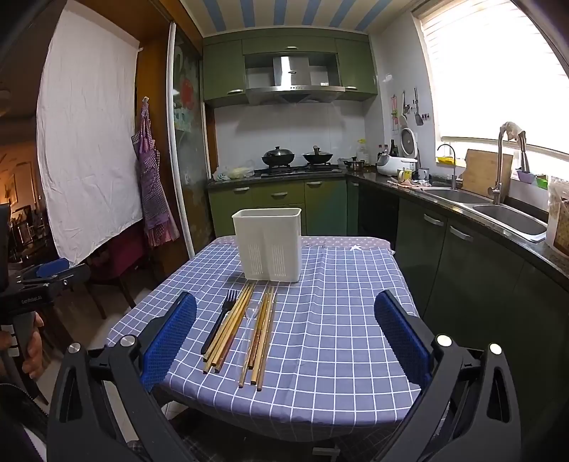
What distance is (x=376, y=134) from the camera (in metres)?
2.009

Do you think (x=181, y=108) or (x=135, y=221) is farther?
(x=181, y=108)

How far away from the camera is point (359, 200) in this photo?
5.480 ft

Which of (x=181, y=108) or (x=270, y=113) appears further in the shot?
(x=270, y=113)

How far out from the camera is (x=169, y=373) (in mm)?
255

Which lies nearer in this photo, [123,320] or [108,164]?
[123,320]

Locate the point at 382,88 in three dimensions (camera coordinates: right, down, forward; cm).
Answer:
(102.2, -148.9, 169.4)

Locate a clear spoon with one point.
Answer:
(247, 331)

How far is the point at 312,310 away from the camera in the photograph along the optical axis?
1.294ft

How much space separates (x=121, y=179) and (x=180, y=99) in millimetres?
751

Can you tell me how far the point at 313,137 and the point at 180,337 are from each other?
2500mm

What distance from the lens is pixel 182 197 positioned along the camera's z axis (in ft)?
4.392

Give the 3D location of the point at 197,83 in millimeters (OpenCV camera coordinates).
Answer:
(-808, -1438, 1605)

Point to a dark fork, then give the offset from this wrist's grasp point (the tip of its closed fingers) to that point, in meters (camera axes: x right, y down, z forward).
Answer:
(218, 321), offset (-0.121, 0.127, 0.249)

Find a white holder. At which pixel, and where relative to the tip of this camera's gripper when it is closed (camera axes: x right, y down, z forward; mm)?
(267, 245), offset (-34, -13, 338)

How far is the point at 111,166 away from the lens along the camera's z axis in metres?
0.952

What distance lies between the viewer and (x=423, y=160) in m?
1.449

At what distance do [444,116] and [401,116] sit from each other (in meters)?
0.569

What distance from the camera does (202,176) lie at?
1.872 meters

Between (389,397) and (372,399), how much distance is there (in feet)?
0.078
